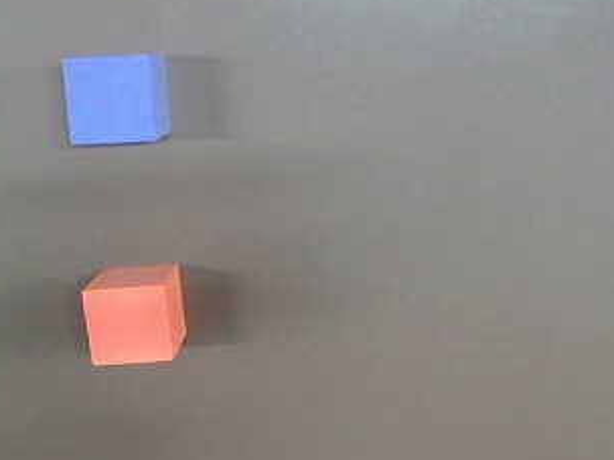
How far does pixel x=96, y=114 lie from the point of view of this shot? 0.562 m
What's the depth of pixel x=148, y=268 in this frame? 0.641 m
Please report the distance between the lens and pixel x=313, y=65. 0.607 m
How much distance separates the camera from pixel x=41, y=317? 0.662 m
